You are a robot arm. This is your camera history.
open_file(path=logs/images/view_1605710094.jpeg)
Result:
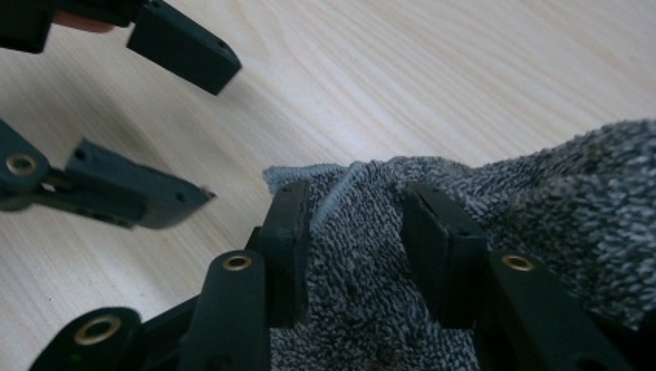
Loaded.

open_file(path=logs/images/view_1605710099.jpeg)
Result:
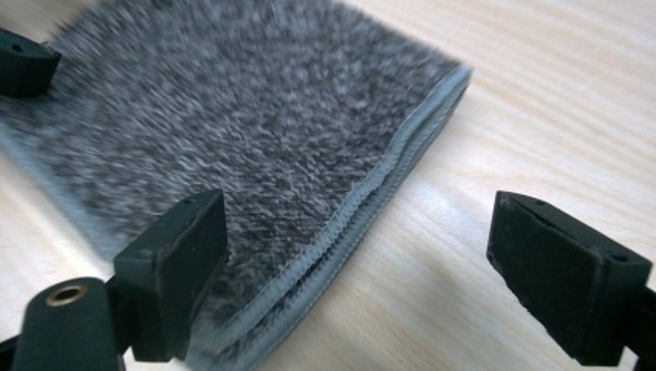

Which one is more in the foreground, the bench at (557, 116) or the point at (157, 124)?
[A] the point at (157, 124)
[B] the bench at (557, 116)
[A] the point at (157, 124)
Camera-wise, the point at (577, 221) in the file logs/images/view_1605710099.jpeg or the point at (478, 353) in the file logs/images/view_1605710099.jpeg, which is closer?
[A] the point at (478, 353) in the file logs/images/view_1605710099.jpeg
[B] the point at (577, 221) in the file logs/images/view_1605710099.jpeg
[B] the point at (577, 221) in the file logs/images/view_1605710099.jpeg
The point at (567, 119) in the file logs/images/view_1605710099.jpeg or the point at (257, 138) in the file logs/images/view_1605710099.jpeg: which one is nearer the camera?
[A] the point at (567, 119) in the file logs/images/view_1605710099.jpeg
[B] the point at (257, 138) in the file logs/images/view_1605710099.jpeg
[B] the point at (257, 138) in the file logs/images/view_1605710099.jpeg
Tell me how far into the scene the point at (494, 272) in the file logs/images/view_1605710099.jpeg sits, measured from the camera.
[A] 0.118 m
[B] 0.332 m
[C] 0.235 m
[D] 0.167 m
[A] 0.118 m
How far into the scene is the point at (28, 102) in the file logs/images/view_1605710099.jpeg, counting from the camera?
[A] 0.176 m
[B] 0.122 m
[B] 0.122 m
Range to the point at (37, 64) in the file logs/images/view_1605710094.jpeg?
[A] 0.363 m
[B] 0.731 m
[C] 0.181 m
[C] 0.181 m
